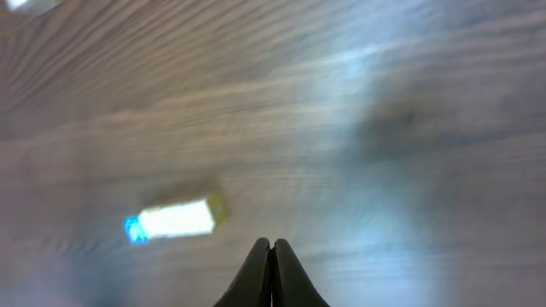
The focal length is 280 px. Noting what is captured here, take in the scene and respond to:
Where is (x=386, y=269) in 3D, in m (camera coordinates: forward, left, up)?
(0.244, -0.102, -0.104)

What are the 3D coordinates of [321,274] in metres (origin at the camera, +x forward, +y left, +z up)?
(0.271, -0.050, -0.120)

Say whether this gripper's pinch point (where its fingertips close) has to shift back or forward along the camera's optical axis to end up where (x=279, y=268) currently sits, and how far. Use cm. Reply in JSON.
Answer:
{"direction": "back", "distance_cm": 2.4}

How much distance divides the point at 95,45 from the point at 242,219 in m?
0.24

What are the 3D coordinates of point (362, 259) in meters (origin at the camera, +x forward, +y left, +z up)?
(0.250, -0.083, -0.097)

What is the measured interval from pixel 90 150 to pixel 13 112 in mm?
149

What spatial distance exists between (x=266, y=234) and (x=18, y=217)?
0.46 m

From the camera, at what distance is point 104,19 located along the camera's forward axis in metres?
0.28

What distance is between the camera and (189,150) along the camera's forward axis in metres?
0.29

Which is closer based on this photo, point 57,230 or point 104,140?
point 104,140

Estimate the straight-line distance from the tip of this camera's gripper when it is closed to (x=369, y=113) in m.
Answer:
0.15

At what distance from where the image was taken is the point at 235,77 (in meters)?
0.24

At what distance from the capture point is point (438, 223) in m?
0.22

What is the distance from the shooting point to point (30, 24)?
0.32m

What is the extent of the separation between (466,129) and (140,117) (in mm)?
298

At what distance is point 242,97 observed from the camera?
24.7cm

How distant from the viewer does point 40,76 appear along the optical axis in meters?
0.34

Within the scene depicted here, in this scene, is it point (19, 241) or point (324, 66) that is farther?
point (19, 241)

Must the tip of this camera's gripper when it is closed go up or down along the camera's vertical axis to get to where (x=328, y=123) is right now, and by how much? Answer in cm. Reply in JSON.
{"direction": "up", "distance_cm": 5.9}

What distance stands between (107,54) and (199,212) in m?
0.19

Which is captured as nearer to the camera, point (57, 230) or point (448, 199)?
point (448, 199)

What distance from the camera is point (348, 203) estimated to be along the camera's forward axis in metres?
0.24

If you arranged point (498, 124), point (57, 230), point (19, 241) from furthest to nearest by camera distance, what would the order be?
point (19, 241), point (57, 230), point (498, 124)

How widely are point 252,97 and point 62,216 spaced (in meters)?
0.37

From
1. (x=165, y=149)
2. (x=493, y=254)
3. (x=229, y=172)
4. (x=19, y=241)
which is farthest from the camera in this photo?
(x=19, y=241)

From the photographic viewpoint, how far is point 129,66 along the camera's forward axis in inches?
11.20

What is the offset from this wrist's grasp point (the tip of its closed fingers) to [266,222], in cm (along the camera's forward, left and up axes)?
(18.2, 0.4, -3.5)
